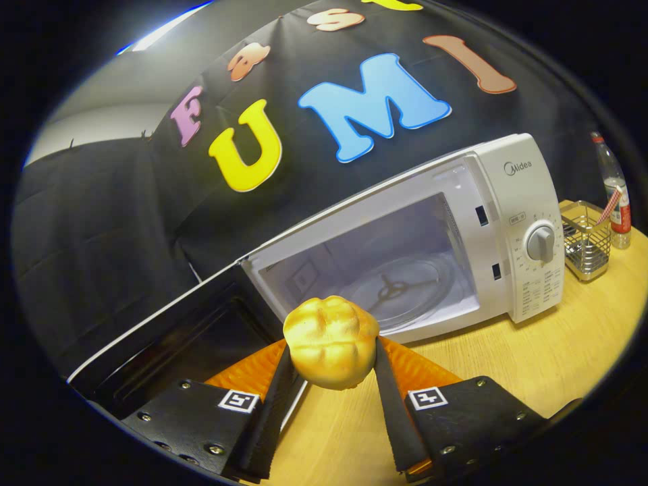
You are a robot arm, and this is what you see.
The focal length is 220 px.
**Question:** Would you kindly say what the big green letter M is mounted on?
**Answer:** The M is blue, on a black backdrop.

**Question:** how far the golden bun at 331,341 from pixel 464,246
Use m. Tell me briefly.
**Answer:** Close to 0.181m.

**Question:** How far off is the golden bun at 331,341 from whoever took this picture in m? Tell me briefly.
**Answer:** Its depth is about 0.113m.

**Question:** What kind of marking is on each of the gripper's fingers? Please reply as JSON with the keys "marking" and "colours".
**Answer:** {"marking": "square printed code", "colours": ["black", "white"]}

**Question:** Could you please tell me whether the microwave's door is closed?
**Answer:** No, the microwave's door is open.

**Question:** The microwave at 517,223 is how far from the camera in m? Tell me briefly.
**Answer:** It's 0.147m away.

